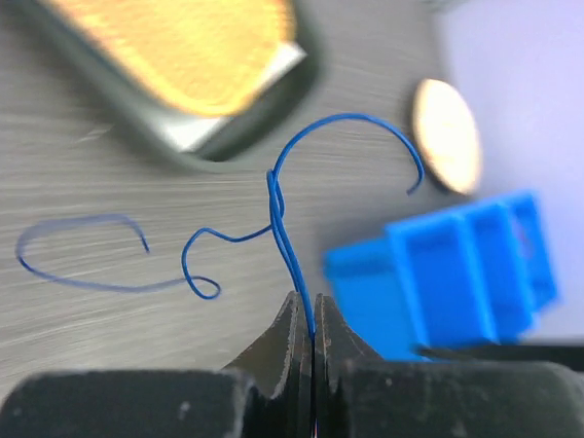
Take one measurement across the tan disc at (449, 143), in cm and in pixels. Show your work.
Real size ≈ 20.7 cm
Edges: (428, 80), (466, 194)
Apparent size = √((466 - 428)² + (194 - 80)²) = 120 px
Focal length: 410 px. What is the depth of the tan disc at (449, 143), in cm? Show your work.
Depth = focal length × real size / apparent size = 410 × 20.7 / 120 = 70.7 cm
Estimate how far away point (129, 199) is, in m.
0.332
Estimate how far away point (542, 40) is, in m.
0.720
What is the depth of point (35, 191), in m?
0.287
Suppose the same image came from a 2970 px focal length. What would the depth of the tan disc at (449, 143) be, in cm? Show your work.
Depth = focal length × real size / apparent size = 2970 × 20.7 / 120 = 512.3 cm
